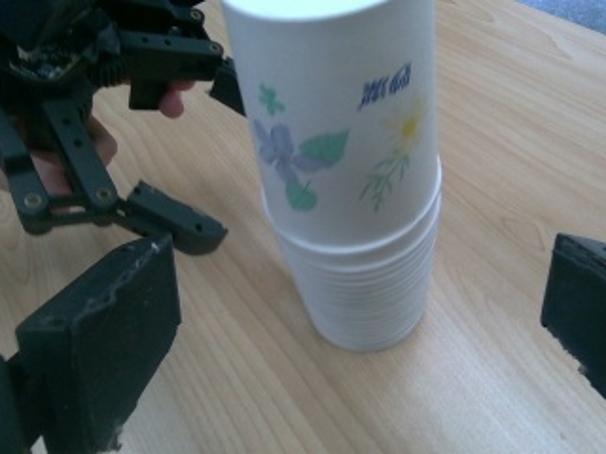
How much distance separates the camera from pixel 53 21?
161mm

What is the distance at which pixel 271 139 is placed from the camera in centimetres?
11.9

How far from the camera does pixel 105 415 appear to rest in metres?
0.066

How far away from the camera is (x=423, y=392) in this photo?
216 mm

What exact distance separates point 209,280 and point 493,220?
19.3cm

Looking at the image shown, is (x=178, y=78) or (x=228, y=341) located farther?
(x=228, y=341)

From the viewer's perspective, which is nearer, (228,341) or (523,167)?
(228,341)

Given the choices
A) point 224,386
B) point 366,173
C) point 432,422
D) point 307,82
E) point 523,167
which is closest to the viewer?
point 307,82

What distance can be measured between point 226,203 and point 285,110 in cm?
21.5

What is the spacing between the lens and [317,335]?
245mm

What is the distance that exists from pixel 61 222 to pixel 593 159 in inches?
12.50

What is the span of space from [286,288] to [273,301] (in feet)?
0.039

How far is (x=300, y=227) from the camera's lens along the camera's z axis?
0.144 metres

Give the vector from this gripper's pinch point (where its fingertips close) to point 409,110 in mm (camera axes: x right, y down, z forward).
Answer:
(15, -39, 1)

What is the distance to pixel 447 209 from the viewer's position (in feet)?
0.905

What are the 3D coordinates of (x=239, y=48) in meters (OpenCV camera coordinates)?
(-0.016, -0.046, 0.106)

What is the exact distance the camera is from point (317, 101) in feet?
0.340

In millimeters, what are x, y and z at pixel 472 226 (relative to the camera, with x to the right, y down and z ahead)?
(112, -1, 265)

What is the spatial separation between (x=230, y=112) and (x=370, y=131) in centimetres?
29.1

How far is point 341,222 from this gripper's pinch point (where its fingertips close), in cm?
2.5

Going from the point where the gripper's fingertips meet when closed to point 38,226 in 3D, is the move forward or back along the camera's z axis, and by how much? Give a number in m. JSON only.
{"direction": "forward", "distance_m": 0.038}

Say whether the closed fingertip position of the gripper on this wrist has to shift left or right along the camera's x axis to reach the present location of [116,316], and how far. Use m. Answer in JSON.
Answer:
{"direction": "left", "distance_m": 0.045}

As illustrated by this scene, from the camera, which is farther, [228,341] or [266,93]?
[228,341]

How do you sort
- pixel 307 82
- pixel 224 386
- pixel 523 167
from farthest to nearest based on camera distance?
pixel 523 167 > pixel 224 386 > pixel 307 82

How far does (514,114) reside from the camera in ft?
1.024

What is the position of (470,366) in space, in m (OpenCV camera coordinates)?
(0.091, 0.075, 0.218)

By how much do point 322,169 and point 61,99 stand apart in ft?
0.390
